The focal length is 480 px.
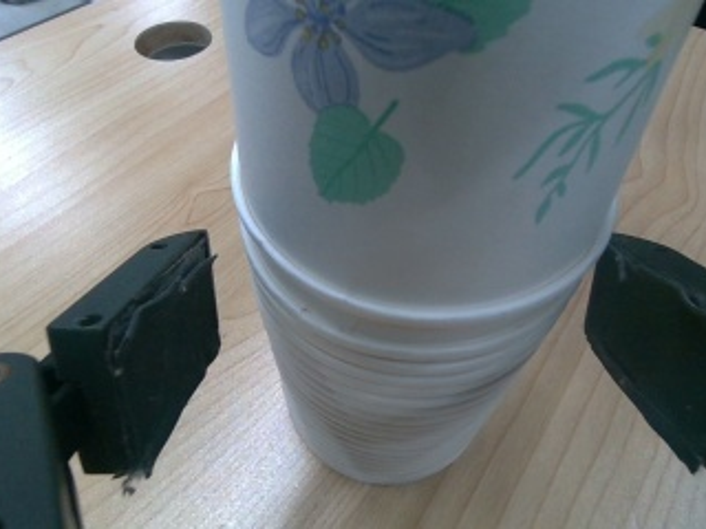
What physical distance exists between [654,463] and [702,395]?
11.4 cm

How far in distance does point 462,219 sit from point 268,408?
13.8 centimetres

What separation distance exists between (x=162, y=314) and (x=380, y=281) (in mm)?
39

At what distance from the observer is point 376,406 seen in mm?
97

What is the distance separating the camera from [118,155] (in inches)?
9.95

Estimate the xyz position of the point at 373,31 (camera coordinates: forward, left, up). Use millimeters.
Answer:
(42, -2, 21)

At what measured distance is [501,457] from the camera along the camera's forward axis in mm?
162

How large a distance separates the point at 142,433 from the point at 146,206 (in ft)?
0.585

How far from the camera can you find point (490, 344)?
71mm

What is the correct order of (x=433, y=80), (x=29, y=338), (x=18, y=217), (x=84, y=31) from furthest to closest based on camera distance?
(x=84, y=31) → (x=18, y=217) → (x=29, y=338) → (x=433, y=80)

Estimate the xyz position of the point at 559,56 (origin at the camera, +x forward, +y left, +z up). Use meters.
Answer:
(0.042, -0.019, 0.019)

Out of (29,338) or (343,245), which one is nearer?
(343,245)

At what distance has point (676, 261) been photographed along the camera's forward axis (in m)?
0.081

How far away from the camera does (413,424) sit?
103mm

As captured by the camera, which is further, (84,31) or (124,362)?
(84,31)

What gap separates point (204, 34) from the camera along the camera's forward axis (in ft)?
1.078

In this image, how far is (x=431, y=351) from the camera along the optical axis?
0.070 m

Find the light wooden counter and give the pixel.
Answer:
[38,221]
